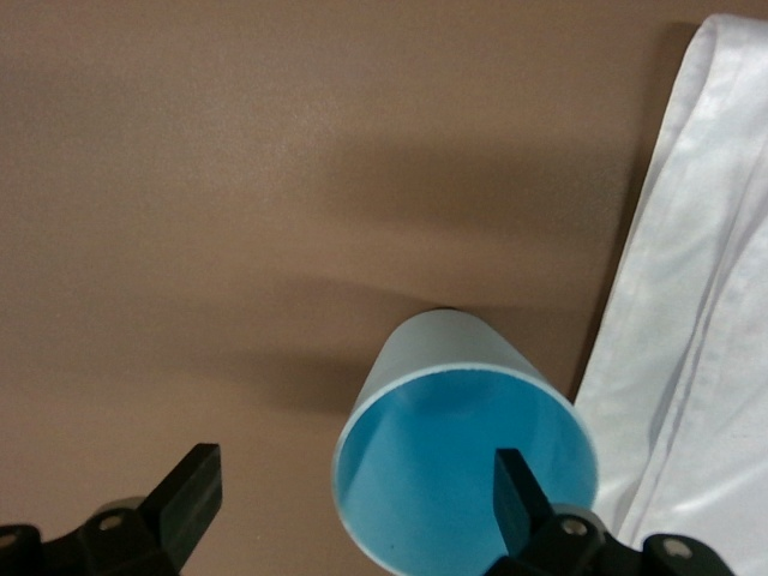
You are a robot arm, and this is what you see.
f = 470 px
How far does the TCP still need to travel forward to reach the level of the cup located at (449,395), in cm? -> 5.2 centimeters
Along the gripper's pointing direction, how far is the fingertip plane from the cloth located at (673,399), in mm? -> 47 millimeters
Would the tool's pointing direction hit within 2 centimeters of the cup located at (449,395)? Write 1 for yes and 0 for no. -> 0
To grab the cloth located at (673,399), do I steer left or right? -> Right
